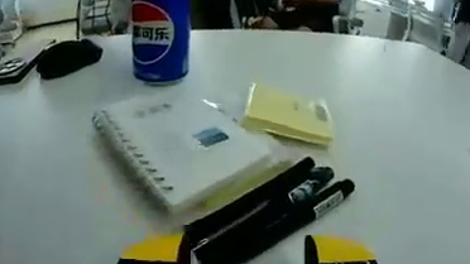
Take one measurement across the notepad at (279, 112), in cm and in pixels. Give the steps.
True size ≈ 7.8 cm
Edges: (246, 104), (332, 126)
Apparent size = √((332 - 246)² + (126 - 104)²) = 89 px
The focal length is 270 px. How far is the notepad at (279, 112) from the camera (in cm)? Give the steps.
Depth = focal length × true size / apparent size = 270 × 7.8 / 89 = 23.7 cm
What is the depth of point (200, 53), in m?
0.381
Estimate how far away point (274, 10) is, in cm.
211.3
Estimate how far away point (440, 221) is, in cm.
15.1
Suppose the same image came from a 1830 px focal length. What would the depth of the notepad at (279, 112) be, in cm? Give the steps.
Depth = focal length × true size / apparent size = 1830 × 7.8 / 89 = 160.4 cm
